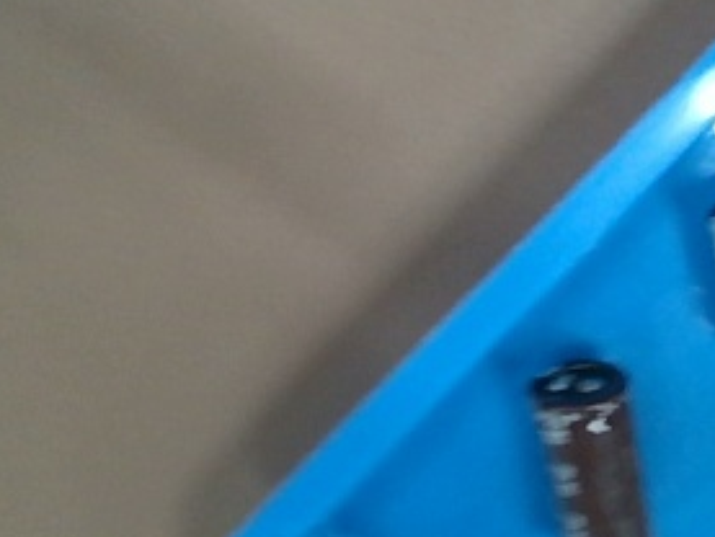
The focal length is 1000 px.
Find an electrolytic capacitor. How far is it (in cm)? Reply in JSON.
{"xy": [582, 404], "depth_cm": 27.5}
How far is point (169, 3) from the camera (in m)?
0.27
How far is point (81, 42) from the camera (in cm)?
27.0
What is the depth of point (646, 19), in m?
0.28
